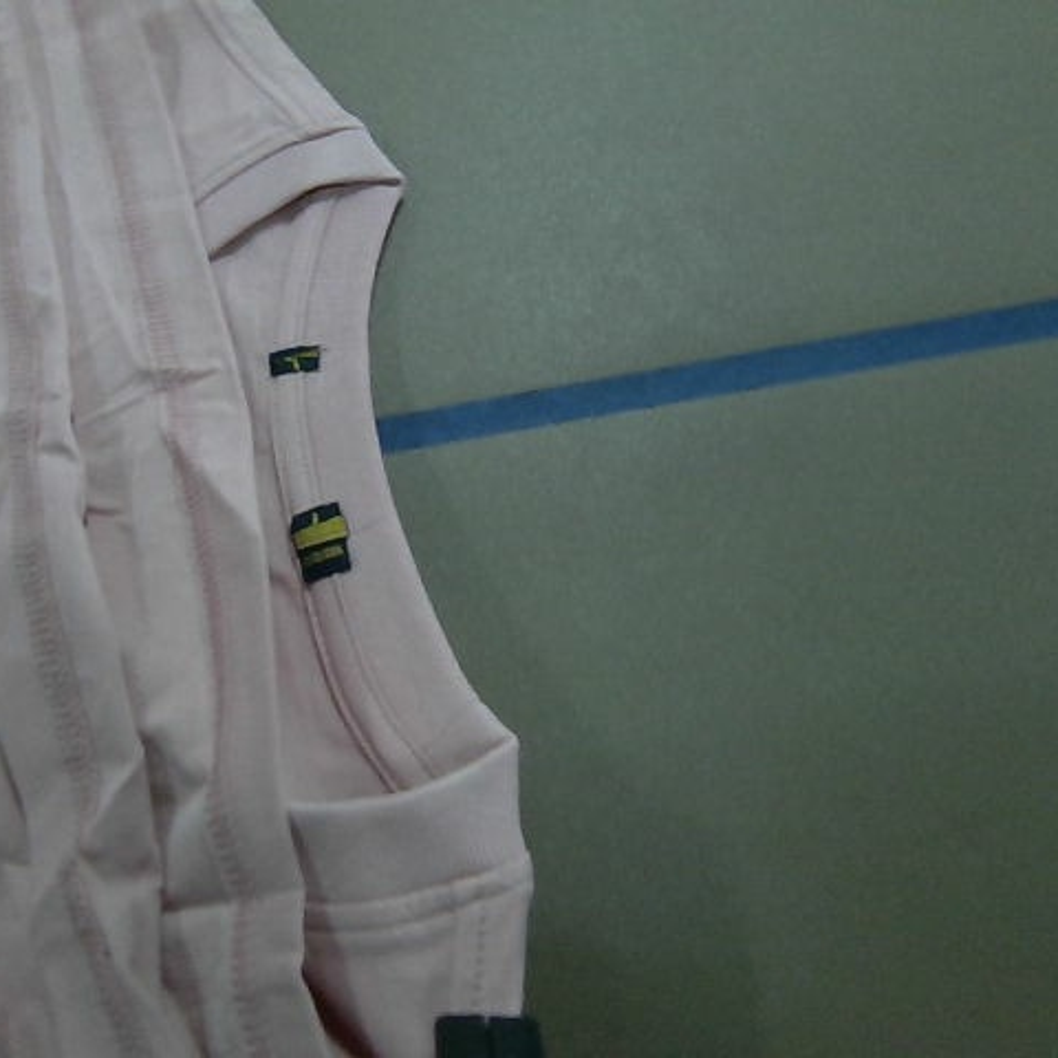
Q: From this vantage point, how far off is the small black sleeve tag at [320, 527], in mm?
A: ~228 millimeters.
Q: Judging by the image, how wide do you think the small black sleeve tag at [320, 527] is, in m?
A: ~0.012 meters.
